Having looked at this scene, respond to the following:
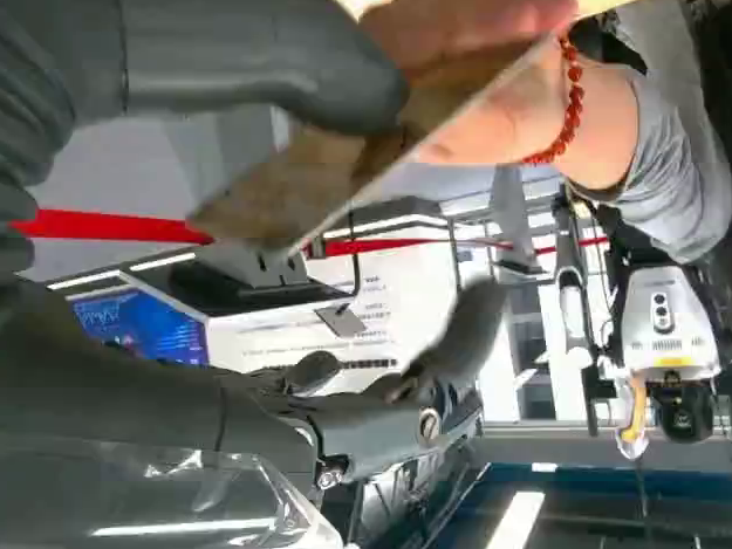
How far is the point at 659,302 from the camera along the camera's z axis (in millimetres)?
1551

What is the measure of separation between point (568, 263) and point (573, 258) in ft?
0.090

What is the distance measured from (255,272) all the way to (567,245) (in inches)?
47.25

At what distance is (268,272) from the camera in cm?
115.2

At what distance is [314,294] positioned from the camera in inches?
47.52

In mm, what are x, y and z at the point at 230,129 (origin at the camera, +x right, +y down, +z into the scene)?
(-309, -331, 1160)

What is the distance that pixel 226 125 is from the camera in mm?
1154

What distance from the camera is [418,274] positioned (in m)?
4.955

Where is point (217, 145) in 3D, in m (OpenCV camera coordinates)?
(-0.330, -0.287, 1.132)

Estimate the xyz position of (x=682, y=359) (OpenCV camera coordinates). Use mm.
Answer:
(944, 256, 1485)

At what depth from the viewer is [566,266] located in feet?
5.943

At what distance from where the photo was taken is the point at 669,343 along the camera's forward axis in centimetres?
151.3

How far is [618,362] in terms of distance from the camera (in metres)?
1.638

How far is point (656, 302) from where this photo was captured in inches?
61.28
